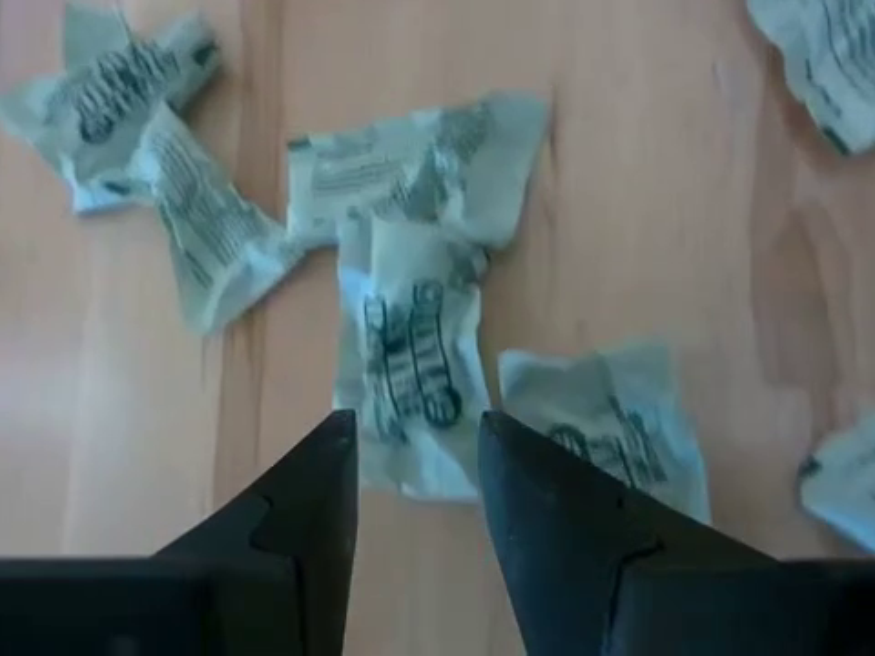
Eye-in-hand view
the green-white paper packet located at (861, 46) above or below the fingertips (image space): above
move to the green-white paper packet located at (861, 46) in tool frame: 2.9 inches right, then 2.6 inches up, then 0.5 inches forward
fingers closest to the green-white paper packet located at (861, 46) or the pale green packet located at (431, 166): pale green packet
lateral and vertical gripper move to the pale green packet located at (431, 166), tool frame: 0.1 inches right, then 1.8 inches up
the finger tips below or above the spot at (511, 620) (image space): above
